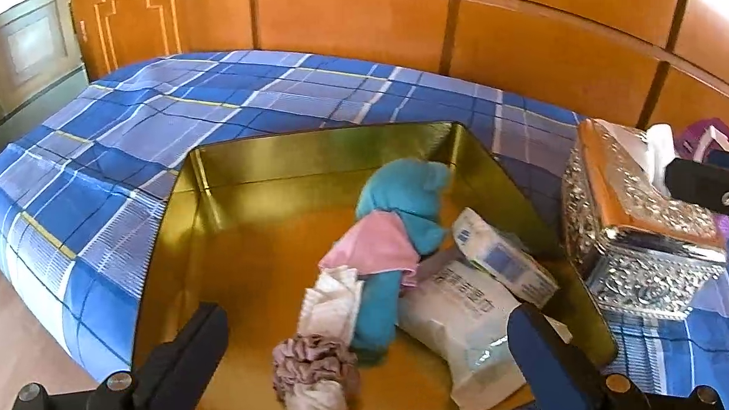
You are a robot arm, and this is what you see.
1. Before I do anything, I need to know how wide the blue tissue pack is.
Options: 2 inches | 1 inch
1 inch
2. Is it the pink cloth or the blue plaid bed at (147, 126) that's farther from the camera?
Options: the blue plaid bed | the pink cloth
the blue plaid bed
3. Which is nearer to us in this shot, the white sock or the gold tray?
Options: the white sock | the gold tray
the white sock
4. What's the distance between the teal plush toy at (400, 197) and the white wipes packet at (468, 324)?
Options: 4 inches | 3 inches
4 inches
